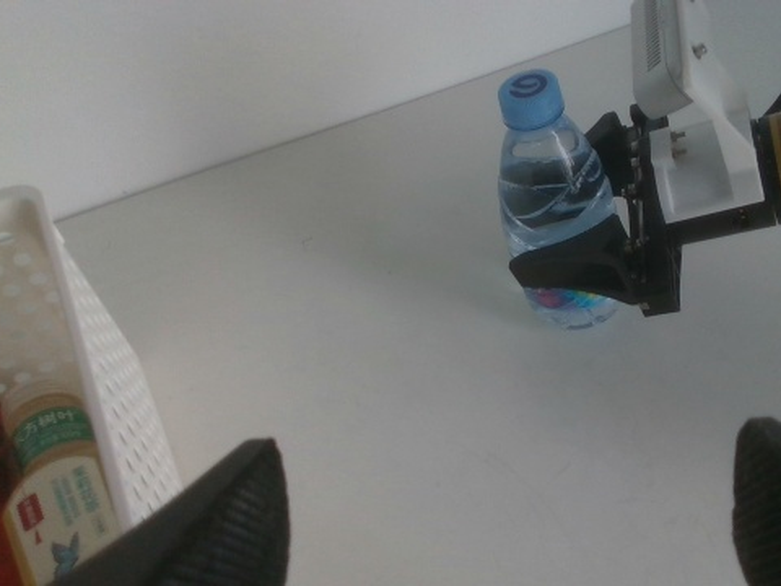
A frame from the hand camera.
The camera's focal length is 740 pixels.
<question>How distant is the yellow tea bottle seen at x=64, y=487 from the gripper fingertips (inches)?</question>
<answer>about 13.5 inches</answer>
